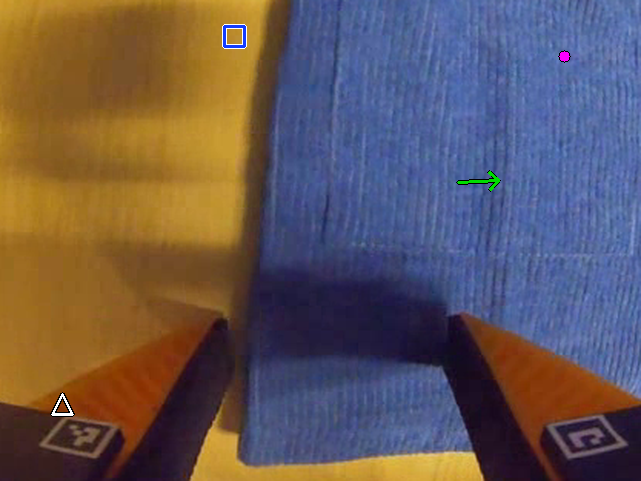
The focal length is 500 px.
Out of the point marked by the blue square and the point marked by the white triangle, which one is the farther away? the point marked by the blue square
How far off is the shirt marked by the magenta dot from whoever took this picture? approximately 15.4 cm
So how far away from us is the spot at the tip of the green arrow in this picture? approximately 15.7 cm
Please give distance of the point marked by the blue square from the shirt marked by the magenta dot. approximately 12.2 cm
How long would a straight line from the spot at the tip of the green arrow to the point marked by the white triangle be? approximately 15.0 cm
